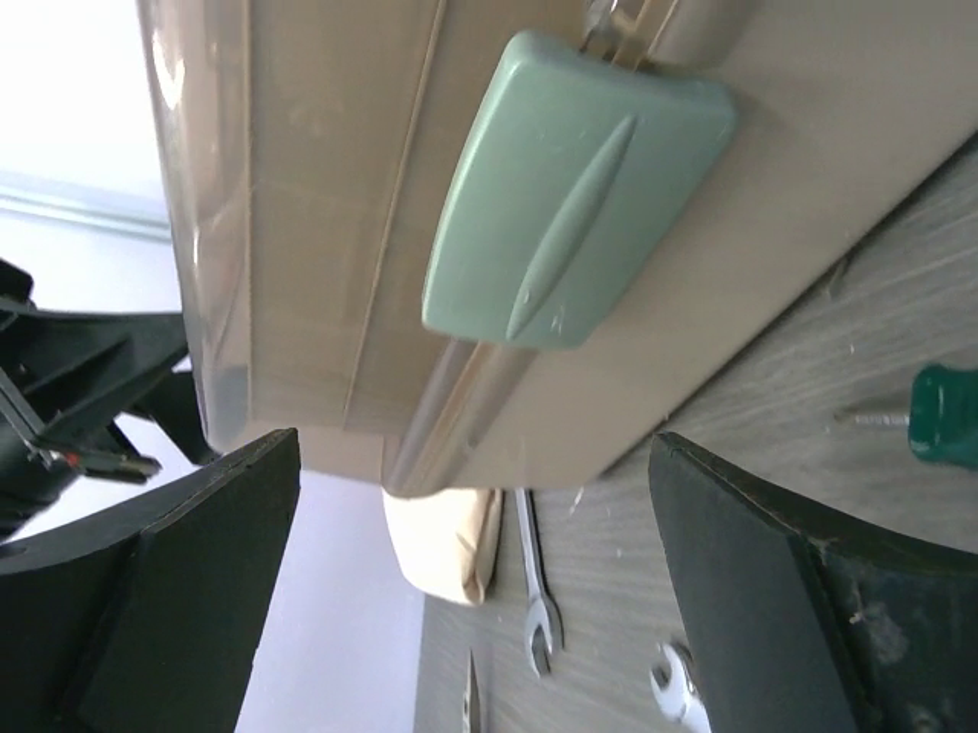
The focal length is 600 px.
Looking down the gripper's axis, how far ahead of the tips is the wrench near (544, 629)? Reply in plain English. Looking down the gripper's axis, the fingertips are behind the wrench near (544, 629) by 3.6 centimeters.
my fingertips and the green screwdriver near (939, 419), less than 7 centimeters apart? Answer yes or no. no
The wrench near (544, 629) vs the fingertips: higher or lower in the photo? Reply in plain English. The wrench near (544, 629) is lower in the photo.
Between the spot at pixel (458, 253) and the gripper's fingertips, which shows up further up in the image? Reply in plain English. In the image, the spot at pixel (458, 253) appears further up.
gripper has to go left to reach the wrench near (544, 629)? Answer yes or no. no
